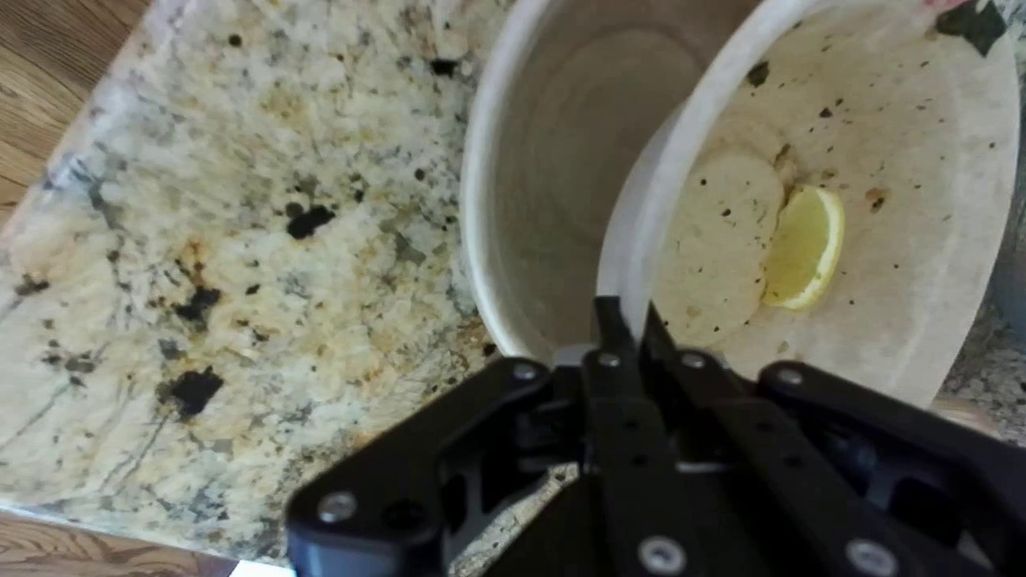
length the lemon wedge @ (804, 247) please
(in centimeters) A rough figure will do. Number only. 5
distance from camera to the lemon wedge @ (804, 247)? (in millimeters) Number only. 248
